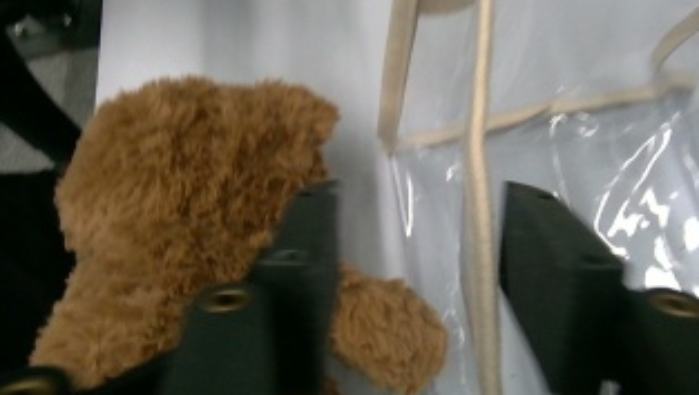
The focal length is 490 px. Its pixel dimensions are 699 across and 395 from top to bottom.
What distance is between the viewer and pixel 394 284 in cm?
22.3

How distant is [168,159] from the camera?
208mm

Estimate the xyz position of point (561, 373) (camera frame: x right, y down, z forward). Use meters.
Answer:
(0.033, 0.027, 0.073)

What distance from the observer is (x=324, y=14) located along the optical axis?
1.215 ft

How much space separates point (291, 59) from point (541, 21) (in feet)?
0.601

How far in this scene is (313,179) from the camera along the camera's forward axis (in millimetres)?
244

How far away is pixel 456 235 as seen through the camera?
0.983ft

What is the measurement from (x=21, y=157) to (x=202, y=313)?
1397 mm

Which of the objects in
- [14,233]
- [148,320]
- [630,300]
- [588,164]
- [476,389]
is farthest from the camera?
[14,233]

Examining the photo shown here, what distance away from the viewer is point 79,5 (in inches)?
51.93

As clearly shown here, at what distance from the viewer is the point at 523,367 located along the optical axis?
0.269 metres

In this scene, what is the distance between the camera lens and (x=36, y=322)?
40.5 centimetres

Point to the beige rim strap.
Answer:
(479,193)

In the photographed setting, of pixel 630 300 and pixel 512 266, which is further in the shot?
pixel 512 266

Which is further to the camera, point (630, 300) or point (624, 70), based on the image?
point (624, 70)

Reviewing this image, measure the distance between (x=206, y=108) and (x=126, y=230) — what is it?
0.067 meters

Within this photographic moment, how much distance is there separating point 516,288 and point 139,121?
0.624 feet

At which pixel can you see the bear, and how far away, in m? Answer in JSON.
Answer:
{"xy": [177, 184], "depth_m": 0.208}

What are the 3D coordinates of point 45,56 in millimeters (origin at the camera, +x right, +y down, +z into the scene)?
(-799, -372, 1299)
